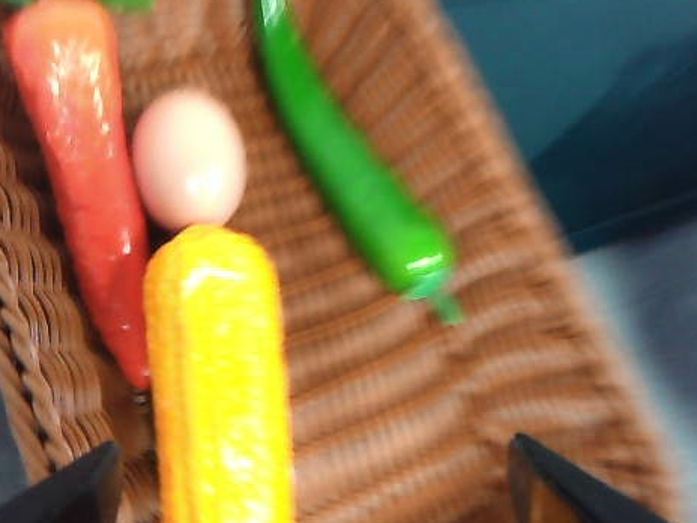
- Looking through the wrist camera, on which side of the gripper would you find the carrot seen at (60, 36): left or right?
- left
- Would a rightward sideways sweep of the gripper, in the camera's view, be the direction that could clip the carrot?
- no
